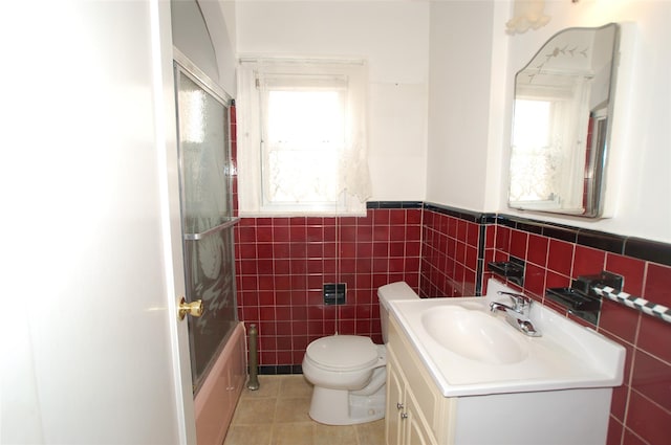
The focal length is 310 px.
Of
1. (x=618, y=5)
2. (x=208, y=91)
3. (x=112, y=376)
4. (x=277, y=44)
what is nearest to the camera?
(x=112, y=376)

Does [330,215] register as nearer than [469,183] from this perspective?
No

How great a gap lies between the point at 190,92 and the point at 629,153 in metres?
1.64

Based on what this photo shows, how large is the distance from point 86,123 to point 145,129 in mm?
186

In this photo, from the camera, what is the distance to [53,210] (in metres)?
0.44

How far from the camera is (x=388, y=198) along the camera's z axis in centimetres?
210

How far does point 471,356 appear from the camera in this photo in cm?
118

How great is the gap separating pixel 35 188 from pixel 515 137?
1449mm

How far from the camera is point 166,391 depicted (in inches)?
30.5

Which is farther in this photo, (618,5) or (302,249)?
(302,249)

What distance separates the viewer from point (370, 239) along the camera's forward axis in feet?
6.94

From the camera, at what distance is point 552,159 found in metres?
1.09

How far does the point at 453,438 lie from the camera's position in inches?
33.2

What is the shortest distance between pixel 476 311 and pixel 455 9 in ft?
5.03

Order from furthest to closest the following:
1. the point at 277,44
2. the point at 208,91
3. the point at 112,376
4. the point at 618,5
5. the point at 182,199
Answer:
1. the point at 277,44
2. the point at 208,91
3. the point at 182,199
4. the point at 618,5
5. the point at 112,376

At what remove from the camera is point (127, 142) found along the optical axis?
62 cm

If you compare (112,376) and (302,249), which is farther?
(302,249)

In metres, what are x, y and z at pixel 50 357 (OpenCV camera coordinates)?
(-0.40, 0.19, 0.44)

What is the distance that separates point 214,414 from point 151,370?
3.33 feet

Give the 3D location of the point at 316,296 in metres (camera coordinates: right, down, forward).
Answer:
(-0.14, 0.52, 2.14)

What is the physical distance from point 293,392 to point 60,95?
82.2 inches

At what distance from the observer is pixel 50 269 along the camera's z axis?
44cm

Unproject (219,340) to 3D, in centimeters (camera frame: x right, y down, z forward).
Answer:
(-66, 68, 176)
